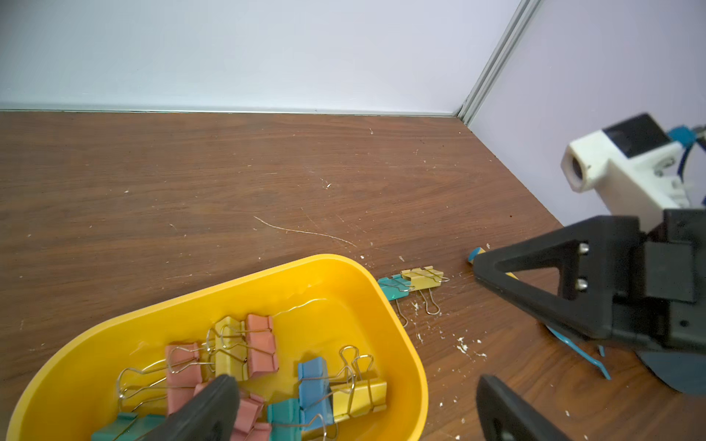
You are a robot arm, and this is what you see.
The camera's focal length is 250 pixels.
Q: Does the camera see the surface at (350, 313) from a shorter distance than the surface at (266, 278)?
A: Nope.
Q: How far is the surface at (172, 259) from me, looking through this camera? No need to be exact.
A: ~273 mm.
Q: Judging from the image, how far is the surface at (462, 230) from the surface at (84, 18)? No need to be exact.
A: ~589 mm.
